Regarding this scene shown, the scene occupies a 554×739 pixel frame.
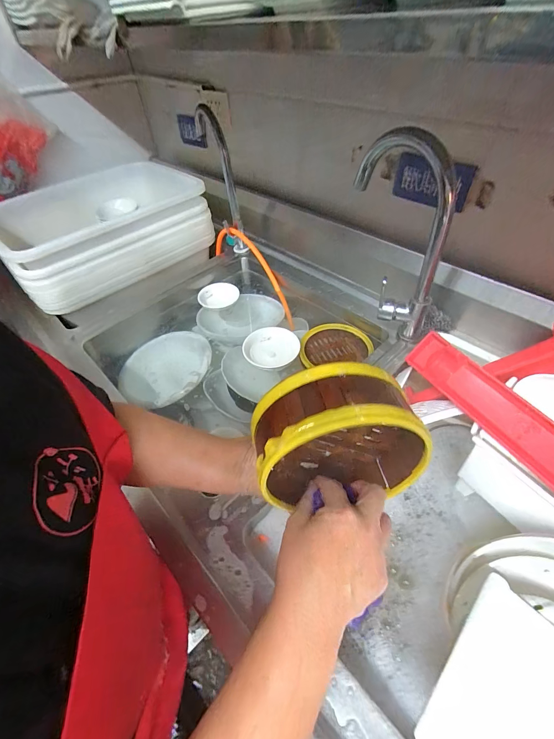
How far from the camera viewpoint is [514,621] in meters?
0.336

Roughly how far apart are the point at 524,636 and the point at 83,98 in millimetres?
1611

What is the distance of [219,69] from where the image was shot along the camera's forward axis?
0.697 meters

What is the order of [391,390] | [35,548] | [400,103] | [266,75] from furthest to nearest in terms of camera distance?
[400,103]
[266,75]
[391,390]
[35,548]

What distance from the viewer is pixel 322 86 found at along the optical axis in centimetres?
67.2

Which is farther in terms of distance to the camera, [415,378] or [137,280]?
[137,280]

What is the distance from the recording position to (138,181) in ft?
3.303

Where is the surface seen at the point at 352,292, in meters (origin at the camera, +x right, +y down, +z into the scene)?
(0.185, -0.190, 0.777)

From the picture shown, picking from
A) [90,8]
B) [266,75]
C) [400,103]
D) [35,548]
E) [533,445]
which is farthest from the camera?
[400,103]

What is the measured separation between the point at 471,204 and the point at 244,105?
0.639m

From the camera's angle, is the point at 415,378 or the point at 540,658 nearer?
the point at 540,658

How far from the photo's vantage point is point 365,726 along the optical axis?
0.322 m

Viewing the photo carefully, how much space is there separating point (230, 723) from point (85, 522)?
0.528ft

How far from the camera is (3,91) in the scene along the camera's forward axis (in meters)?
0.881

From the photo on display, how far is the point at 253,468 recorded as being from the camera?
1.305ft

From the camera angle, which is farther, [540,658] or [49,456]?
[540,658]

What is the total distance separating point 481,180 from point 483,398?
37.3 centimetres

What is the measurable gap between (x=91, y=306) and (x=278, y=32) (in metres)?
0.672

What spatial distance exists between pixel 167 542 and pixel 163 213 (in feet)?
2.562

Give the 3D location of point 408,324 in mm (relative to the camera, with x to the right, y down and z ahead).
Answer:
(272, -92, 652)

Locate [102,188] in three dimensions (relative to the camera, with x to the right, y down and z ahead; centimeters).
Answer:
(-53.6, -55.8, 97.3)

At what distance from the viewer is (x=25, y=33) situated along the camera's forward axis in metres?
0.775

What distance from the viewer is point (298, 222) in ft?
2.787
